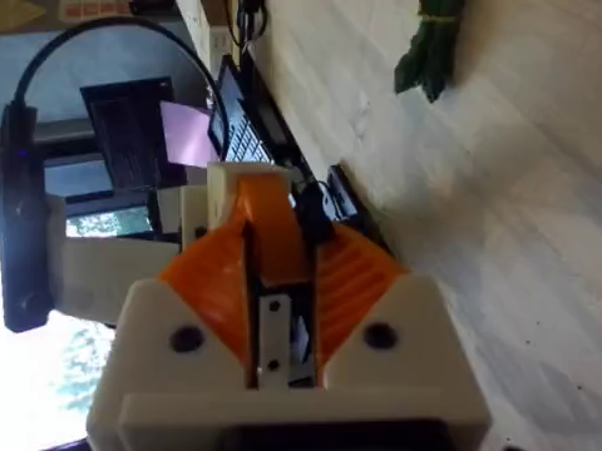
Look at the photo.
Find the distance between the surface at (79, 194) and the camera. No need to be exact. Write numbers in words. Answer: Three hundred thirty centimetres.
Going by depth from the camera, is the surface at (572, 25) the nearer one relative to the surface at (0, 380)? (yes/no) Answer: Yes.
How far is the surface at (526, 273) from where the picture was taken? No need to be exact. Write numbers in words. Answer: Twenty-nine centimetres.
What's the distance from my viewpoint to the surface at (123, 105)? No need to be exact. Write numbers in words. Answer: Two hundred ten centimetres.
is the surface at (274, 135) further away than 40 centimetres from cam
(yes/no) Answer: Yes.
